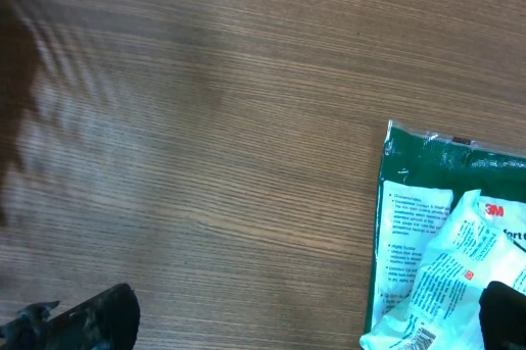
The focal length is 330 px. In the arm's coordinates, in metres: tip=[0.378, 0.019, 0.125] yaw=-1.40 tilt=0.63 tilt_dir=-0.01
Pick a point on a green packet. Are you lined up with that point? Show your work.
Green packet: pixel (436, 164)
Spot straight below the gripper: (283, 265)
Gap right in the picture ~ 0.113 m
Gap up in the picture ~ 0.074 m
Picture right, in the arm's axes = (cos(yaw), sin(yaw)) = (cos(-1.40), sin(-1.40)) = (0.170, -0.985)
Picture up, in the arm's axes = (-sin(yaw), cos(yaw)) = (0.985, 0.170)
Move = gap right * picture right + gap up * picture up = 0.113 * (0.170, -0.985) + 0.074 * (0.985, 0.170) = (0.092, -0.099) m
Goal = tip + move = (0.378, 0.019) + (0.092, -0.099) = (0.470, -0.080) m
Distance to move = sqrt(0.092**2 + (-0.099)**2) = 0.135 m
Lined up (within 0.02 m)? 0.135 >= 0.02, so no
